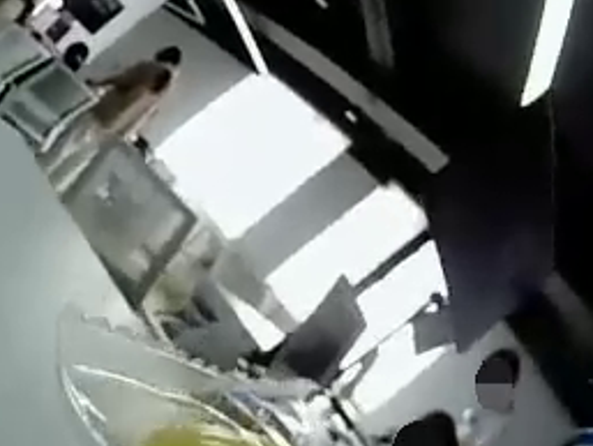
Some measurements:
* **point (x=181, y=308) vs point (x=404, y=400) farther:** Point (x=404, y=400).
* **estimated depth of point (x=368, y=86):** 4.1 metres.
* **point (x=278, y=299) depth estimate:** 4.3 metres.
